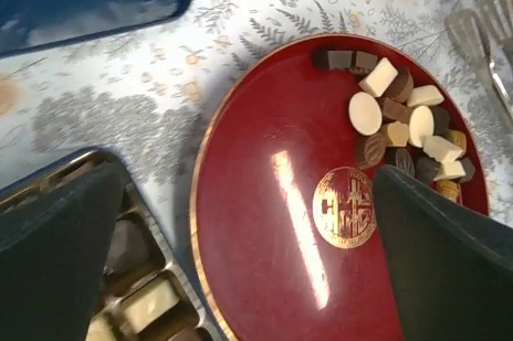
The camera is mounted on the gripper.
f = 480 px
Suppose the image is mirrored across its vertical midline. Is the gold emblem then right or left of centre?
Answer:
left
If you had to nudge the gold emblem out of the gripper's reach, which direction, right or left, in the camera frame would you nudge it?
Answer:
right
